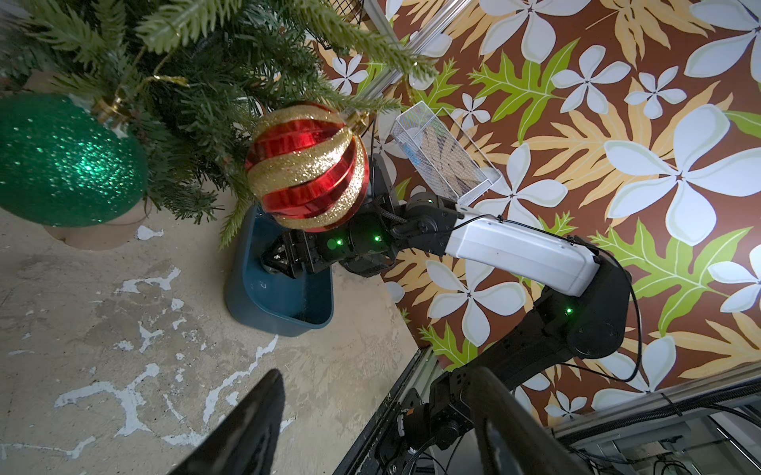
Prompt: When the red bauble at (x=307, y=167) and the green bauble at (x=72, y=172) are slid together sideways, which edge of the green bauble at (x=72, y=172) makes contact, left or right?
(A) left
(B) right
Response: (B) right

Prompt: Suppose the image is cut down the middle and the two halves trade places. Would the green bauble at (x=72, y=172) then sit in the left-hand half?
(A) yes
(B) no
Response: (B) no

